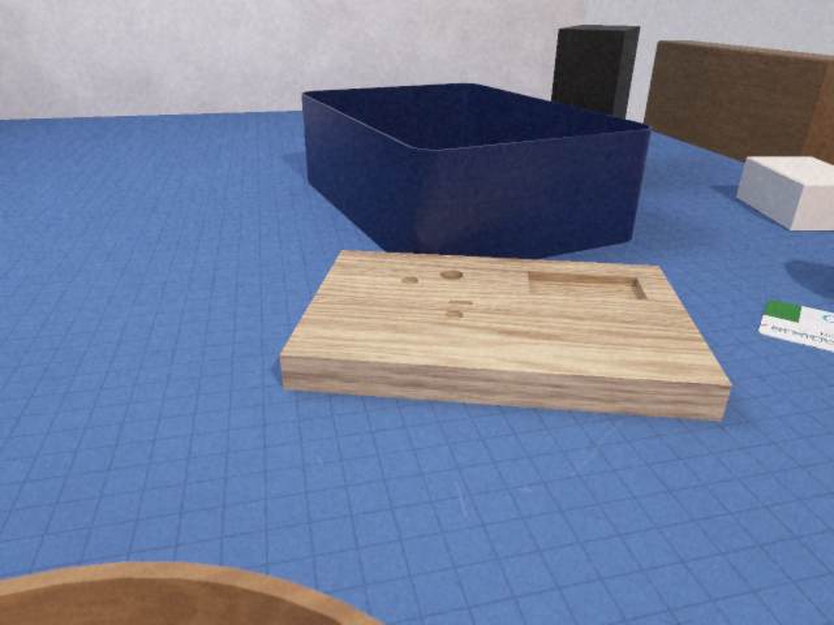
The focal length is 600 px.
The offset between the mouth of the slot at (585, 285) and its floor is 0.6 centimeters.
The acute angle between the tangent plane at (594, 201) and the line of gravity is 0°.
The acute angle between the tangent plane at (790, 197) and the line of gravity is 0°.
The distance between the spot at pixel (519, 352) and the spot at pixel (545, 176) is 17.8 centimeters.
